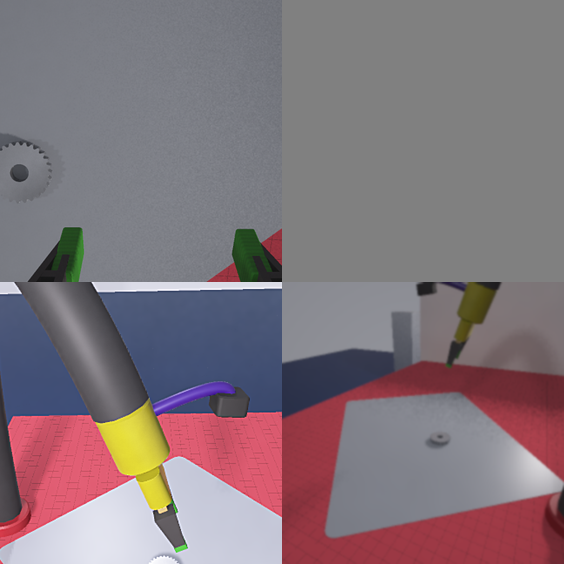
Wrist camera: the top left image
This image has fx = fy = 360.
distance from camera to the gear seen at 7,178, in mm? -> 299mm
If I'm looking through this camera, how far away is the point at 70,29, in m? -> 0.302m
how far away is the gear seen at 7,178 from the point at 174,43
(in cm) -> 18.0cm
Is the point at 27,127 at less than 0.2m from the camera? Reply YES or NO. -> NO
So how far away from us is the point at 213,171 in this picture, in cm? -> 33.0cm
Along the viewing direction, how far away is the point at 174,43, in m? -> 0.313m
